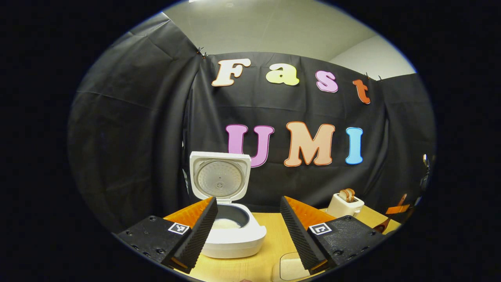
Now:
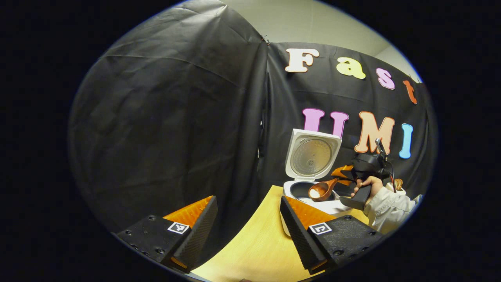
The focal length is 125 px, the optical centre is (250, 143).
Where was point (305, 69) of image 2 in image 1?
[231, 81]
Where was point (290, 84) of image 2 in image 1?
[215, 100]
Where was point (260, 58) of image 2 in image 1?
[187, 75]
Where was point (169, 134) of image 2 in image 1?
[88, 160]
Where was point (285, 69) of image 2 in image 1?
[212, 83]
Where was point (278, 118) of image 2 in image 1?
[199, 137]
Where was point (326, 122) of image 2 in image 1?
[250, 137]
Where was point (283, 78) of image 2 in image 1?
[209, 94]
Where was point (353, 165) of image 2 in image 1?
moved
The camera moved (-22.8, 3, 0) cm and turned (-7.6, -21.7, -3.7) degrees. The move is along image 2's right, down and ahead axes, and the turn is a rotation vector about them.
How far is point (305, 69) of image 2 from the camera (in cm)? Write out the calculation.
In image 1: (231, 81)
Lens distortion: too large to triangulate
Estimated depth ≈ 75.5 cm
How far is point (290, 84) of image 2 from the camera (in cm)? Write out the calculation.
In image 1: (215, 100)
Lens distortion: too large to triangulate
Estimated depth ≈ 85.0 cm
